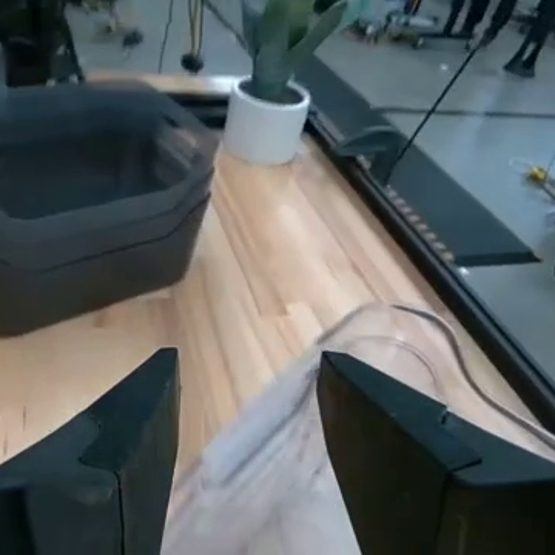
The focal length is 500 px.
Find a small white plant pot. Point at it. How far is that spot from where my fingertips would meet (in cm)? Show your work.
Where the fingertips would meet: pixel (257, 365), depth ≈ 10.9 cm
Small white plant pot: pixel (264, 124), depth ≈ 57.0 cm
Ahead = object depth - fingertip depth = 57.0 - 10.9 = 46.1 cm
Right of the fingertips ≈ 5.3 cm
Down from the fingertips ≈ -19.7 cm
Distance = √(ahead² + right² + down²) = √(46.1² + 5.3² + (-19.7)²) = 50.4 cm
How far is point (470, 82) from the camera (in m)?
3.468
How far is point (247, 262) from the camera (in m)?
0.464
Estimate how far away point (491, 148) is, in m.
2.715
